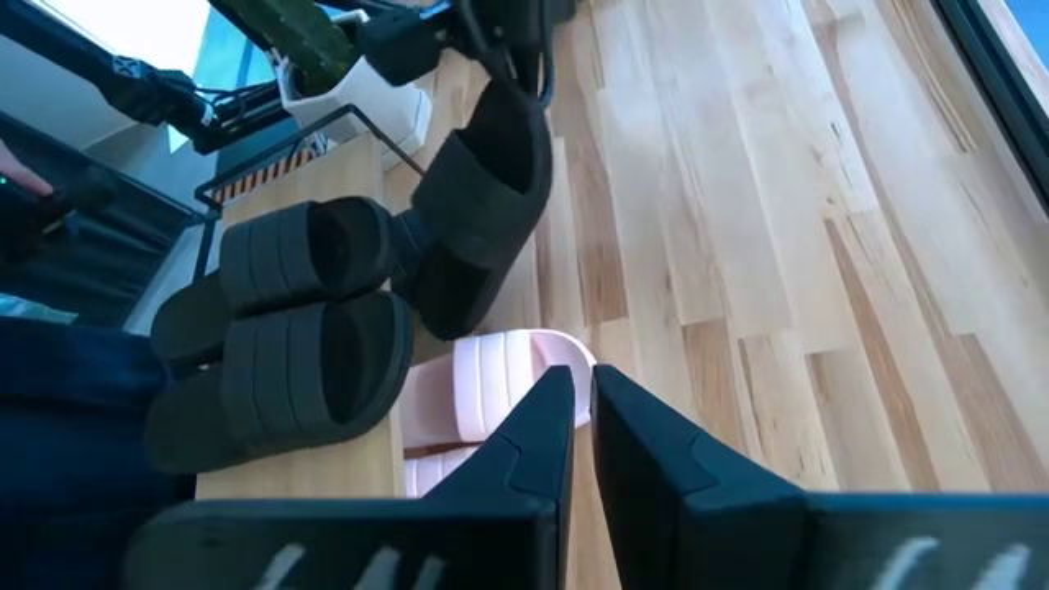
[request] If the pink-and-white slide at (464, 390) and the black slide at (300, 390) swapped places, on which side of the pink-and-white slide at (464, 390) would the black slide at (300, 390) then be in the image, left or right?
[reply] Right
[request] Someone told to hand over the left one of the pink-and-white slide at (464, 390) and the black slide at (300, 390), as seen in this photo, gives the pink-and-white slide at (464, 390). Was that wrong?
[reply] Yes
